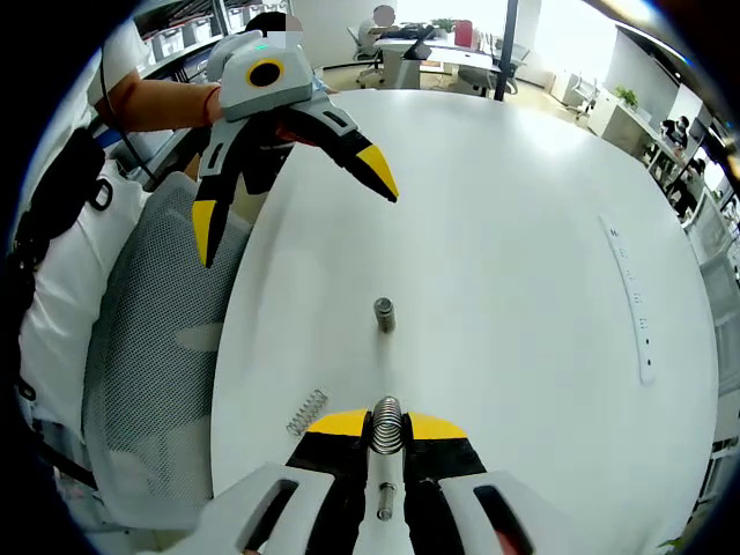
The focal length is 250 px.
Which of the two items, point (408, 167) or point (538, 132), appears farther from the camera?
point (538, 132)

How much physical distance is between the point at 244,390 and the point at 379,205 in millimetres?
277

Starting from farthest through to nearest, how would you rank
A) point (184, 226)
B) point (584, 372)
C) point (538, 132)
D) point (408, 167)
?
point (538, 132)
point (408, 167)
point (184, 226)
point (584, 372)

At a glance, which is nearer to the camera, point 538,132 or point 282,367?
point 282,367

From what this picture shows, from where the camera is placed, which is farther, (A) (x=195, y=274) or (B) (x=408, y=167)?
(B) (x=408, y=167)

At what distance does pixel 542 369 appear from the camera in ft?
0.69

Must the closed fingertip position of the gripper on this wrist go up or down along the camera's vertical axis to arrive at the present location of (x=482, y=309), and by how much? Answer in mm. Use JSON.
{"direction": "up", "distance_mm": 47}

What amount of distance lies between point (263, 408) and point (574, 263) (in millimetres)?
420

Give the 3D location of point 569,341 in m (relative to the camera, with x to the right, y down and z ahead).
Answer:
(0.218, 0.054, 0.218)

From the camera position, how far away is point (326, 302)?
0.837 ft

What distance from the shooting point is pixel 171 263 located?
0.709 feet

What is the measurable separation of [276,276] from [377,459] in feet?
0.74

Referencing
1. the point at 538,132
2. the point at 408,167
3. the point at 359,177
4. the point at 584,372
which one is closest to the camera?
the point at 359,177

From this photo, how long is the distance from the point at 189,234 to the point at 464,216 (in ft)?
1.16

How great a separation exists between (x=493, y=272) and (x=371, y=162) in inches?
7.07

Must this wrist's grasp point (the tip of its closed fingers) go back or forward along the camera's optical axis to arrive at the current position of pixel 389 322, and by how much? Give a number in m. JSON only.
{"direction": "forward", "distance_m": 0.090}

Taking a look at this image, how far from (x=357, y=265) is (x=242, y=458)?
0.26m

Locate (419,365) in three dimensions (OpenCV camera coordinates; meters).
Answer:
(0.037, 0.067, 0.224)

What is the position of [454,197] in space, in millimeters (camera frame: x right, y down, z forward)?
(102, -134, 306)

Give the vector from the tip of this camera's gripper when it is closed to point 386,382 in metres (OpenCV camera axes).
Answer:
(0.002, 0.020, 0.094)

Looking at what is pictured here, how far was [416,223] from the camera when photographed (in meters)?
0.29

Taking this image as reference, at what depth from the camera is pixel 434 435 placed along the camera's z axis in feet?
0.27

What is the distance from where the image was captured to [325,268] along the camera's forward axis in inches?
10.69

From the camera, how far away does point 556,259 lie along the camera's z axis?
260mm

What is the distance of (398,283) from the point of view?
25.9cm

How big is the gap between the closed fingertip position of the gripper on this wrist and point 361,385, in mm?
99

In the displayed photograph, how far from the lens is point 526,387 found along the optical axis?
20.5cm
